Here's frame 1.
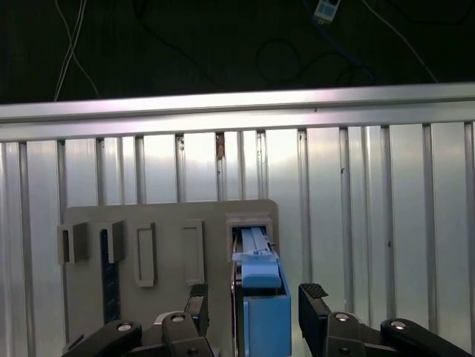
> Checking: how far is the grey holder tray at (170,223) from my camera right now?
~27.6 centimeters
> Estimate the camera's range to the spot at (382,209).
~27.8 centimeters
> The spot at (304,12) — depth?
~107.5 centimeters
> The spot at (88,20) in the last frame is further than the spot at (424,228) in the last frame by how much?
~84.0 centimeters
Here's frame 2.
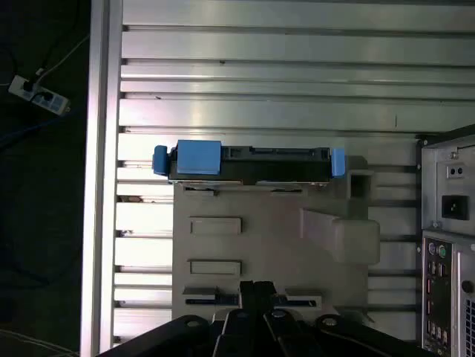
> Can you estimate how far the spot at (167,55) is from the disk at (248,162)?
~22.3 centimeters
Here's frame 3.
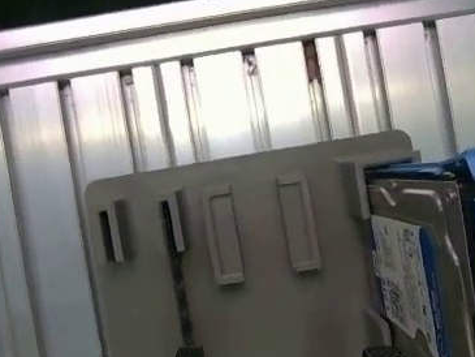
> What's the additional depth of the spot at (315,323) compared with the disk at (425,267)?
~10.4 centimeters
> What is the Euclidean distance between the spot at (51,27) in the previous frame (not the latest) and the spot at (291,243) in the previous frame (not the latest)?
~132.7 centimeters
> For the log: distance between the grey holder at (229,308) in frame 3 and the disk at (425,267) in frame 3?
~14.0 centimeters
